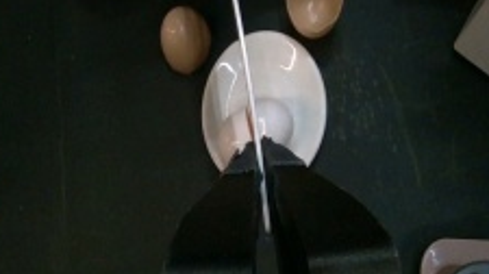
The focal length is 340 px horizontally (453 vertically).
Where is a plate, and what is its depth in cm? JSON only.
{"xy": [281, 68], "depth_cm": 28.3}
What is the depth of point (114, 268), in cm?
28.0
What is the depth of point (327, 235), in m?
0.080
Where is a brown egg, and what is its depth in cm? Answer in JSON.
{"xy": [185, 35], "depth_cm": 28.6}
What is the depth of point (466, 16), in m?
0.271
